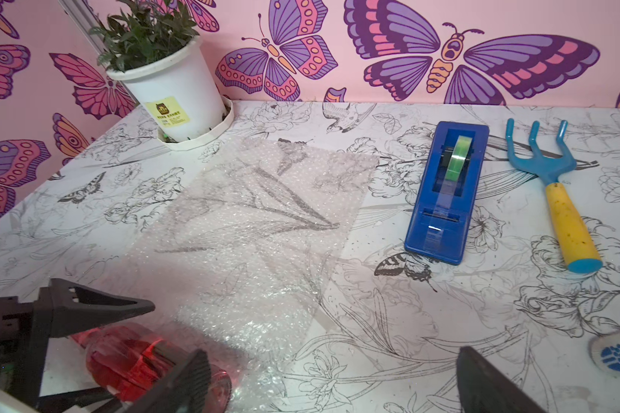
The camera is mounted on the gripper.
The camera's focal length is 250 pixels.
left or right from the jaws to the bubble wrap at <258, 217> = left
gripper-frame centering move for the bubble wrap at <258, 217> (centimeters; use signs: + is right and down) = -11.0, 7.3
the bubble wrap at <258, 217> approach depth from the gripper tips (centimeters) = 26.7
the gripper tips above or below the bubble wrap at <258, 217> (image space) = below
